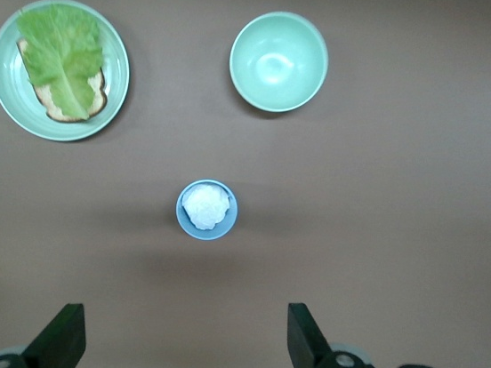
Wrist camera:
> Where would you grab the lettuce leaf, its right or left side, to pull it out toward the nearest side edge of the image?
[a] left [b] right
[a]
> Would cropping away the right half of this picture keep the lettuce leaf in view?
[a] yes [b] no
[a]
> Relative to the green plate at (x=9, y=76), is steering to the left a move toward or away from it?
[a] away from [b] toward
[b]
